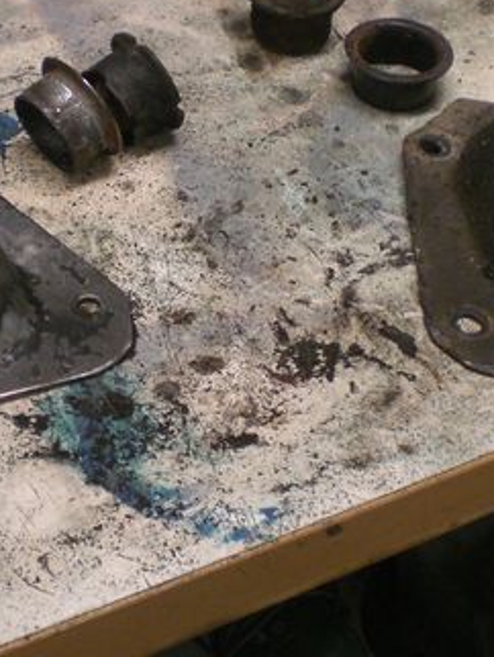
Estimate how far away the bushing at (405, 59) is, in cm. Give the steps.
Edge pixels: (345, 62), (452, 62)
True size ≈ 6.7 cm
Apparent size = 452 - 345 = 107 px
Focal length ≈ 1430 px
Depth = focal length * true size / apparent size = 1430 * 6.7 / 107 = 89.5 cm
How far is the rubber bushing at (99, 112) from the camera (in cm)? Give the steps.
Edge pixels: (25, 133), (166, 67)
True size ≈ 8.9 cm
Apparent size = sqrt((166 - 25)^2 + (133 - 67)^2) = 156 px
Depth = focal length * true size / apparent size = 1430 * 8.9 / 156 = 81.6 cm
